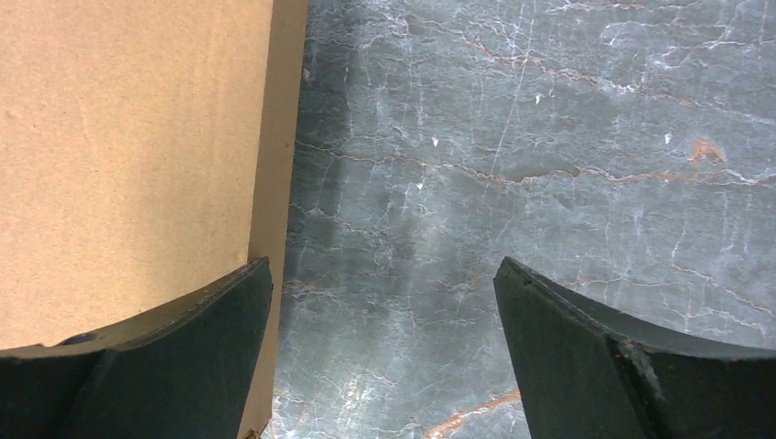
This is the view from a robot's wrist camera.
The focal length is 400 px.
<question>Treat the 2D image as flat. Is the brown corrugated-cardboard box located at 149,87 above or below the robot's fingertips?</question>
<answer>above</answer>
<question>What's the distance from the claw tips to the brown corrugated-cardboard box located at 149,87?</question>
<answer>~11.2 cm</answer>
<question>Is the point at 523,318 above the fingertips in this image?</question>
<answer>no</answer>
